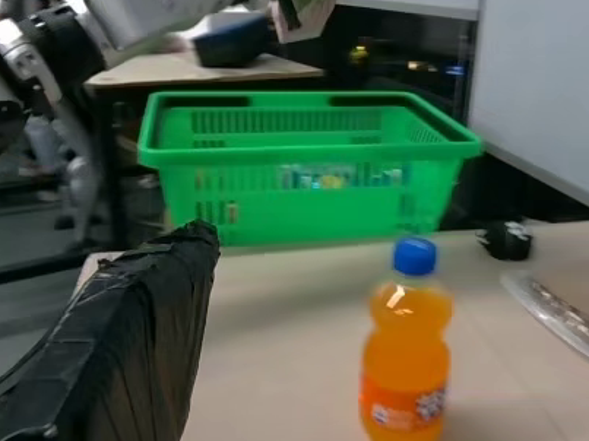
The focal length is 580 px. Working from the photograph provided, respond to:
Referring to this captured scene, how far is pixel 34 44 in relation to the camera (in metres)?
0.411

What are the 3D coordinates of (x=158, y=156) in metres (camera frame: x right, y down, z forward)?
(-0.145, -0.068, 0.634)

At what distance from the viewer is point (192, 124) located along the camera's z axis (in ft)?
2.801

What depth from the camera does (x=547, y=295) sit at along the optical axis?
0.544m

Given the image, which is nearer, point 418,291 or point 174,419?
point 174,419

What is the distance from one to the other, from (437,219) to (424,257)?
39.5cm

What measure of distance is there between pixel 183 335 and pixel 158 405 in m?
0.012

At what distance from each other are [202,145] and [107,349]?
813mm

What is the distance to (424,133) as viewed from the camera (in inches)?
33.07

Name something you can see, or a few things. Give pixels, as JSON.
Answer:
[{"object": "green basket", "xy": [307, 148]}]

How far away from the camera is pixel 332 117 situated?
2.951 feet

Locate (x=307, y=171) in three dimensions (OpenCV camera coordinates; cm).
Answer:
(1.7, -5.9, 70.6)

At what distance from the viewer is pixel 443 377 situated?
0.371 metres

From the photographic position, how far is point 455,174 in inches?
28.35

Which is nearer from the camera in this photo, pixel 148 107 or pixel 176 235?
pixel 176 235

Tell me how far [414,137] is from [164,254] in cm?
82.5

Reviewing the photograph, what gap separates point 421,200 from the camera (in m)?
0.727
